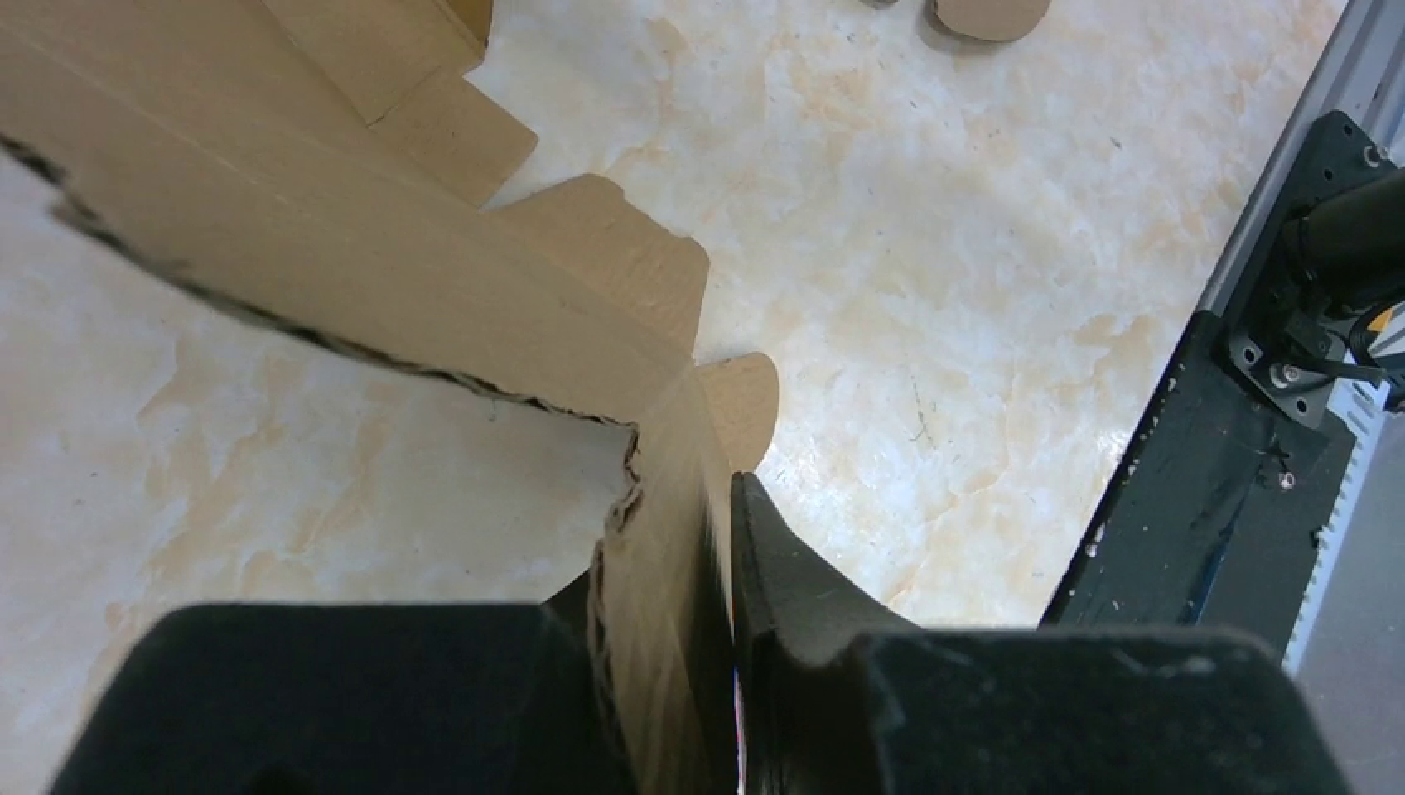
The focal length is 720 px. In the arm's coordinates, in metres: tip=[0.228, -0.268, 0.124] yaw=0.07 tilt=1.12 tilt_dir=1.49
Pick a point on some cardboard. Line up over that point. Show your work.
Cardboard: at (559, 282)
Spot straight below the gripper: (621, 520)
Gap right in the picture ≈ -0.026 m
Gap up in the picture ≈ 0.084 m
Picture right, in the arm's axes = (cos(yaw), sin(yaw)) = (cos(0.07), sin(0.07)) = (0.998, 0.070)
Picture up, in the arm's axes = (-sin(yaw), cos(yaw)) = (-0.070, 0.998)
Move = gap right * picture right + gap up * picture up = -0.026 * (0.998, 0.070) + 0.084 * (-0.070, 0.998) = (-0.032, 0.082) m
Goal = tip + move = (0.228, -0.268) + (-0.032, 0.082) = (0.196, -0.186) m
Distance to move = sqrt((-0.032)^2 + 0.082^2) = 0.088 m
Lined up already (within 0.02 m)? 0.088 >= 0.02, so no
